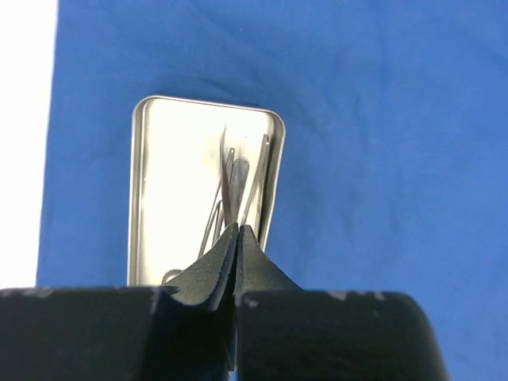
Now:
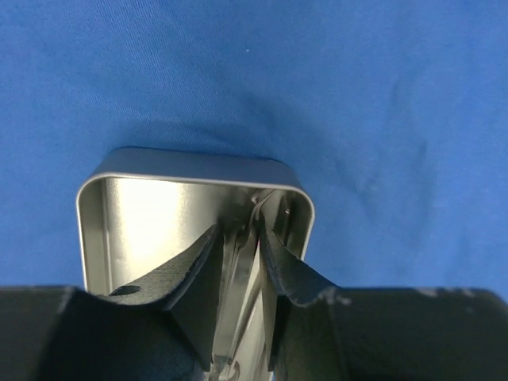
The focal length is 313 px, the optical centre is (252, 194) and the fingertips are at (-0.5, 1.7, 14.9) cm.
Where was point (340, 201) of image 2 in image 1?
[305, 137]
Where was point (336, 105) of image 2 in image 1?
[299, 66]
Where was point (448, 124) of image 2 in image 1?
[373, 82]
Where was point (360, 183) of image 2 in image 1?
[318, 124]
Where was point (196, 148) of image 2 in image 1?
[208, 96]
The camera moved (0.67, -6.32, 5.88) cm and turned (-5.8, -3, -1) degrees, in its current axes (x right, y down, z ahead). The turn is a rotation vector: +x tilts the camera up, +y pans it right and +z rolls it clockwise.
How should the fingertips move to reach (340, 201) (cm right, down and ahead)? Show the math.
Match in image 1: (305, 137)
Lens distortion: small
Without the rotation = (305, 137) rotated by (5.8, 3, 1) degrees = (325, 104)
Parallax in y = 104 - 201 = -97 px
Pixels from centre = 104 - 194 = -90 px
Depth = (focal length · move down - pixels from centre · move ahead) / parallax = (313 · (-6.32) - (-90) · 5.88) / (-97) = (-1978.16 - (-529.2)) / (-97) = -1448.96 / (-97) = 14.9 cm
Right of the camera = (x - centre x) · depth / focal length = (340 - 252) · 14.9 / 313 = 4.2 cm
Down from the camera = (y - centre y) · depth / focal length = (201 - 194) · 14.9 / 313 = 0.3 cm
Offset = (right, down, depth) - fingertips = (4.2, 0.3, 14.9) - (-0.5, 1.7, 14.9) = (4.7, -1.4, 0.0) cm
Between the fingers? maybe
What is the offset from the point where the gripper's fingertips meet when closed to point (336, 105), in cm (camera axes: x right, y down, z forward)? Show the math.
Match in image 1: (299, 66)
Lens distortion: small
Without the rotation = (299, 66) rotated by (5.8, 3, 1) degrees = (321, 27)
Parallax in y = 27 - 105 = -78 px
Pixels from centre = 27 - 194 = -167 px
Depth = (focal length · move down - pixels from centre · move ahead) / parallax = (313 · (-6.32) - (-167) · 5.88) / (-78) = (-1978.16 - (-981.96)) / (-78) = -996.2 / (-78) = 12.8 cm
Right of the camera = (x - centre x) · depth / focal length = (336 - 252) · 12.8 / 313 = 3.4 cm
Down from the camera = (y - centre y) · depth / focal length = (105 - 194) · 12.8 / 313 = -3.6 cm
Offset = (right, down, depth) - fingertips = (3.4, -3.6, 12.8) - (-0.5, 1.7, 14.9) = (3.9, -5.3, -2.1) cm
Between the fingers? no
